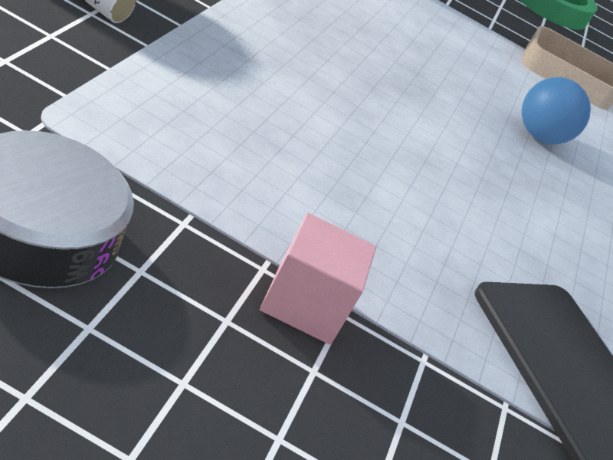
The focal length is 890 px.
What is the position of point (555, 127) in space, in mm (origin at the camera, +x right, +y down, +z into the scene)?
(206, -85, 736)

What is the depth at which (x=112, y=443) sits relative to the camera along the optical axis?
1.236 feet

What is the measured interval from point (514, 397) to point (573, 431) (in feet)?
0.118

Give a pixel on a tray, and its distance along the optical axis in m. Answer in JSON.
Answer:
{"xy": [574, 56], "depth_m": 0.934}

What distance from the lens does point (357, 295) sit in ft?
1.477

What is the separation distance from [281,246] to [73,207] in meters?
0.137

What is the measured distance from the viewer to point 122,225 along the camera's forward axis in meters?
0.432

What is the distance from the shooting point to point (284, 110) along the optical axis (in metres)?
0.638

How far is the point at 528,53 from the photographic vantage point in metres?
0.887

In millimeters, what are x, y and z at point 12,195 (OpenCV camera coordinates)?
(-136, -16, 414)

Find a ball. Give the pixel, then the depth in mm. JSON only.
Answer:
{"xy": [555, 110], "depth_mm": 731}

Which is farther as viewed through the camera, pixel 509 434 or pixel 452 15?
pixel 452 15

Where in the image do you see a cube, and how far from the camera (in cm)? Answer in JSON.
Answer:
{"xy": [319, 279], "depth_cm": 45.0}

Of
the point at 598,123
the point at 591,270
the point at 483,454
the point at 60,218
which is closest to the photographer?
the point at 60,218

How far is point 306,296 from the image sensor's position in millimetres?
458

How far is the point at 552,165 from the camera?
74.4 centimetres

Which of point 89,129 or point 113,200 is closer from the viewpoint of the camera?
point 113,200

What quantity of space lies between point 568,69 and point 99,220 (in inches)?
23.39

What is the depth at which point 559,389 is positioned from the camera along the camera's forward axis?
1.666ft

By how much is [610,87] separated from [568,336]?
1.322ft
